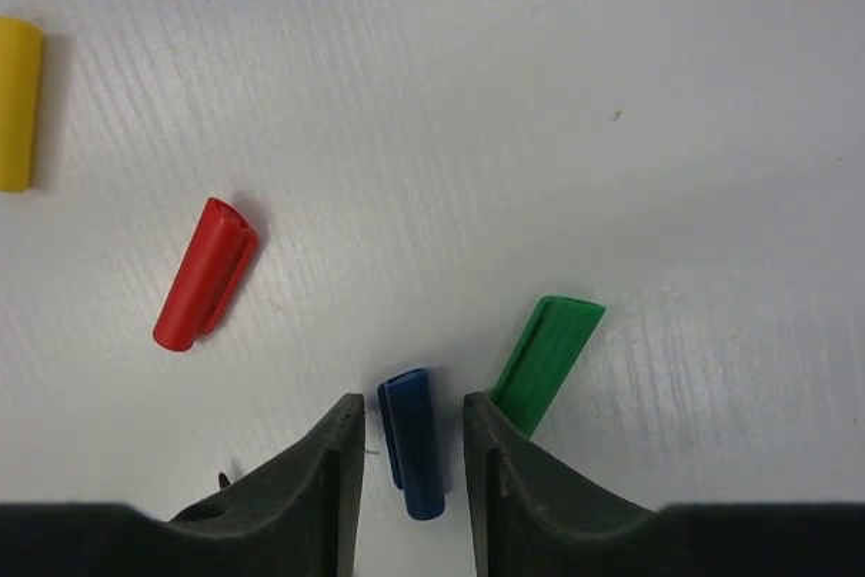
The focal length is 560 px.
<question>How close are the fingertips to the red cap at (x=223, y=246), distance-wise, in centimeters?</question>
<answer>6.3</answer>
<question>What about the yellow cap at (x=10, y=42), within 20 centimetres of the jaw tips?</question>
<answer>Yes.</answer>
